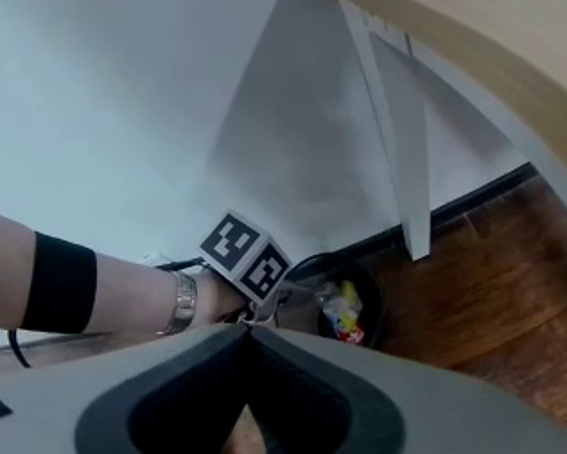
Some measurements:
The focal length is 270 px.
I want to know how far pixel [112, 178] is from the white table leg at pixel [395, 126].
Estimated: 0.449 m.
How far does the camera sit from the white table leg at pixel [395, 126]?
It's 0.328 m away.
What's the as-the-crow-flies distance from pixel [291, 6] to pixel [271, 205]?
Approximately 0.359 m.
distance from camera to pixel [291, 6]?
Roughly 0.248 m.
